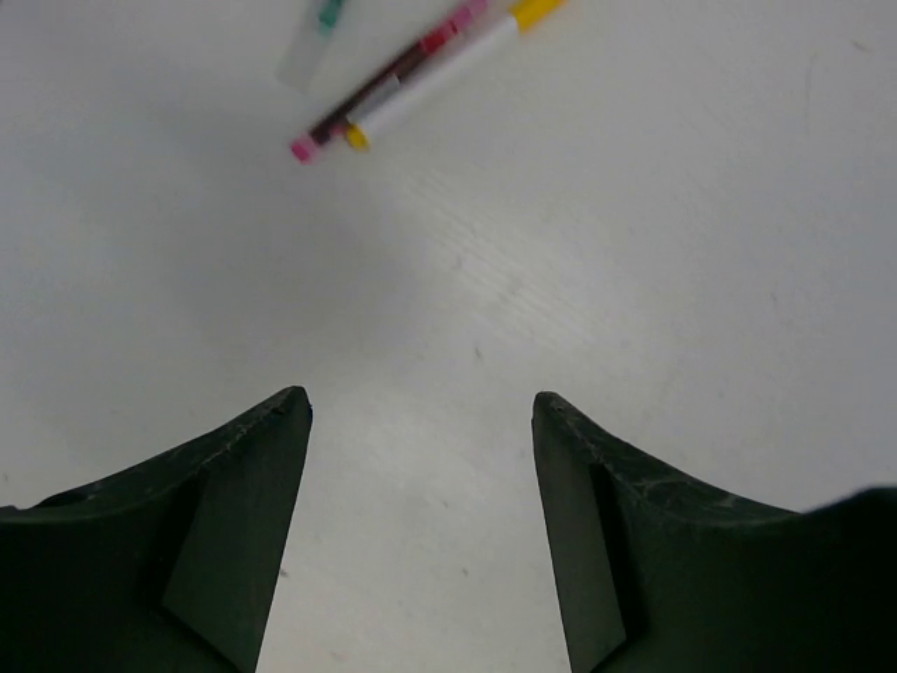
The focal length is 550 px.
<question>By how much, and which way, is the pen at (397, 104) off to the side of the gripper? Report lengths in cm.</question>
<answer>Left 1.5 centimetres.</answer>
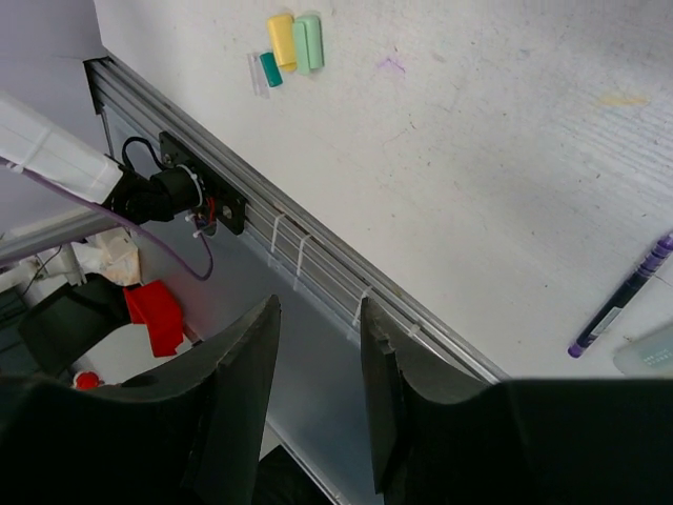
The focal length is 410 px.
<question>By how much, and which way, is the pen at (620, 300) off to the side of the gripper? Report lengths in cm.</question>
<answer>Right 19.5 centimetres.</answer>
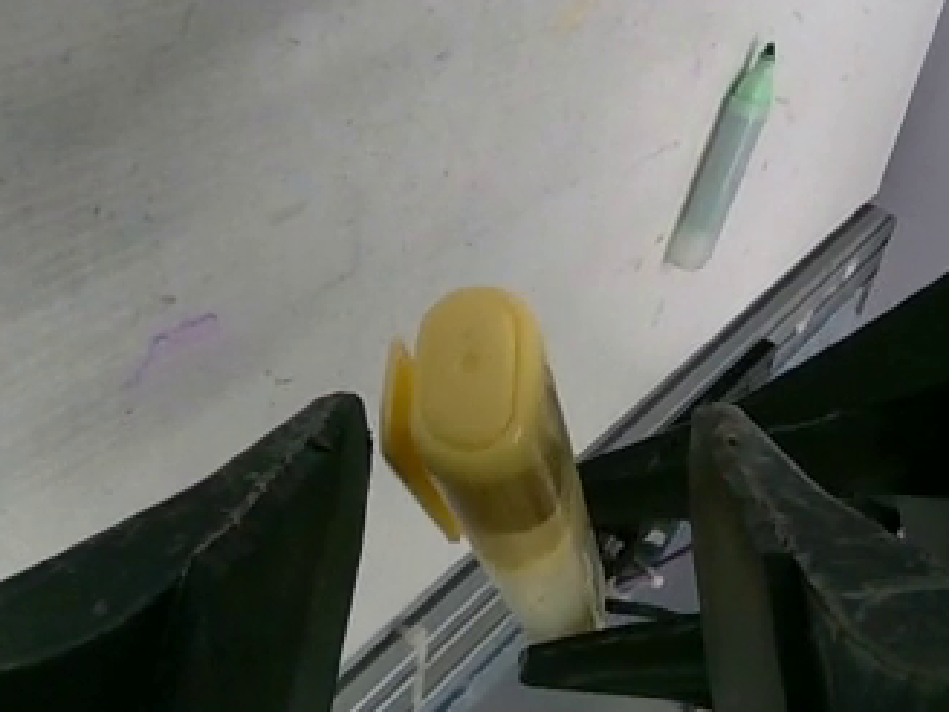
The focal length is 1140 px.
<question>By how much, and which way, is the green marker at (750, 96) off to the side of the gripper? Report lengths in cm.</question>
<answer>Right 8.0 centimetres.</answer>
